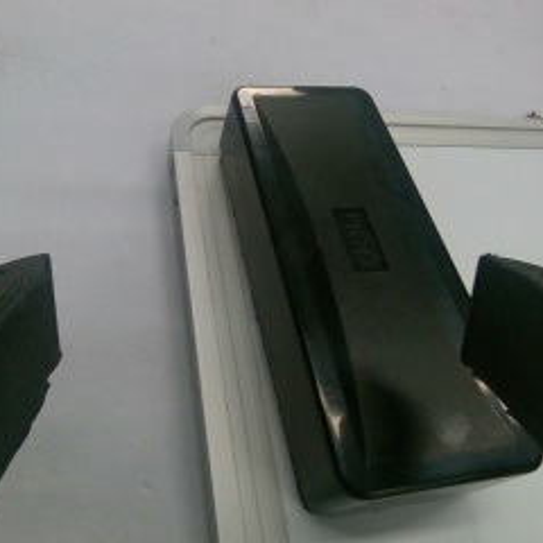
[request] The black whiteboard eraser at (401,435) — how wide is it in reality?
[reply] 5.3 centimeters
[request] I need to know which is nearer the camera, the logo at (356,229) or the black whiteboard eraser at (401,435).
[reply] the black whiteboard eraser
